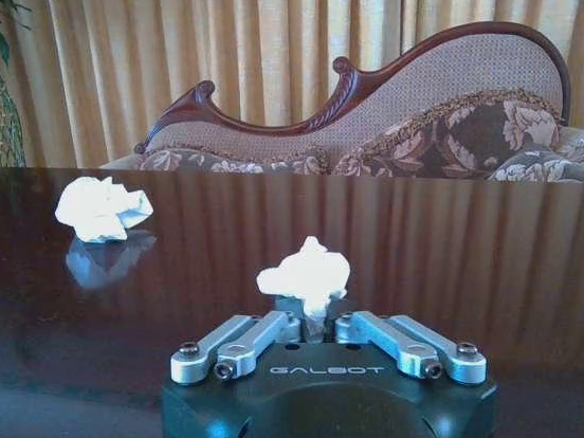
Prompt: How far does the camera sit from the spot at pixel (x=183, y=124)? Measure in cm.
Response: 168.8

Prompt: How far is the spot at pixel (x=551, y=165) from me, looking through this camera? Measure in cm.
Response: 90.6

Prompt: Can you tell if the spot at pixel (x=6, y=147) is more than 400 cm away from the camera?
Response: no

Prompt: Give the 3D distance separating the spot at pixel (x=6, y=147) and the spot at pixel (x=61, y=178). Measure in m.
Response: 1.758

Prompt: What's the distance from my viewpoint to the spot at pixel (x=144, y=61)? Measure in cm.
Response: 221.5

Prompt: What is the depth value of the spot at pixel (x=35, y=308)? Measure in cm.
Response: 24.2

